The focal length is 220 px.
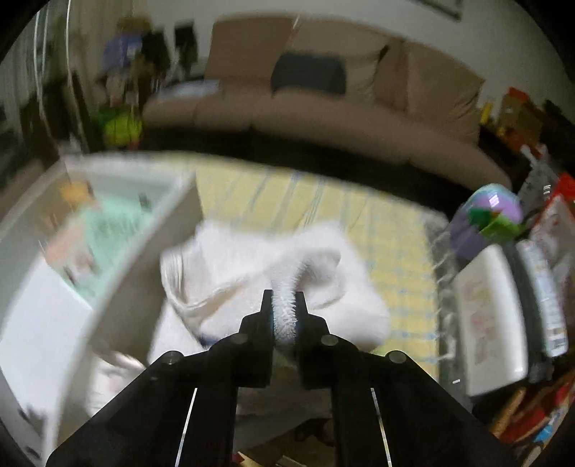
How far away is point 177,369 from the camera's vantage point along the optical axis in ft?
0.212

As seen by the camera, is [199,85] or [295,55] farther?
[199,85]

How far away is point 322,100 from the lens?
2.612 ft

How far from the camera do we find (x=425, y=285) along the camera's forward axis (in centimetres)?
24.5

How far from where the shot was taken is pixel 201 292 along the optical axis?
6.68 inches

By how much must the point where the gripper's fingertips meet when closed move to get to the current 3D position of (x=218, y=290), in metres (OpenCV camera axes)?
(-0.052, 0.005, 0.040)

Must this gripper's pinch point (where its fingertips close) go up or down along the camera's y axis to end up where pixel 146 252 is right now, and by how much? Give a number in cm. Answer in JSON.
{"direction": "up", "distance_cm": 2.5}

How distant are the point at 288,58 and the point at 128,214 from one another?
3.713 ft

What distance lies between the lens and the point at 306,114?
717 millimetres

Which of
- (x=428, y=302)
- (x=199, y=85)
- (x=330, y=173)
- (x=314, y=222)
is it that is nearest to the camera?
(x=428, y=302)

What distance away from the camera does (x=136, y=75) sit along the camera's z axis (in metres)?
1.013

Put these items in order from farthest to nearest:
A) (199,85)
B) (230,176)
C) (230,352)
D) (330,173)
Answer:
(199,85), (330,173), (230,176), (230,352)

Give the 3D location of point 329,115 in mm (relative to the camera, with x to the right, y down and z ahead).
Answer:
(171, -455, 715)

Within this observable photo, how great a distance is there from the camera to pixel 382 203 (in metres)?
0.345

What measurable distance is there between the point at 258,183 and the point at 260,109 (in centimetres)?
55.8

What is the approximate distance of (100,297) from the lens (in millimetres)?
106

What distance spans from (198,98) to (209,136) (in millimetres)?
203

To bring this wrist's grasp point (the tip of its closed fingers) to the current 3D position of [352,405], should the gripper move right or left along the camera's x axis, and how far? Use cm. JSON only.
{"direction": "right", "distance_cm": 1.9}

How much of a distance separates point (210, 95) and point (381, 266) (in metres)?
0.963

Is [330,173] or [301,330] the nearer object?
[301,330]

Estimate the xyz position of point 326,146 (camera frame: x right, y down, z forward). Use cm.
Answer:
(15.9, -33.8, 75.0)

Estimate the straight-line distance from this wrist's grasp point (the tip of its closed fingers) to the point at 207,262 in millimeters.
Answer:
88

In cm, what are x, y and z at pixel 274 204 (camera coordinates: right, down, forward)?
(-1.1, -5.0, 32.1)

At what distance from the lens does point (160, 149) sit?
94.8cm

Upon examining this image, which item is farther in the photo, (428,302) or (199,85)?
(199,85)

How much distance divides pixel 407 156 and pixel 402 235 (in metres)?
0.574

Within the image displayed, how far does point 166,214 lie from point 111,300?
8.6 centimetres
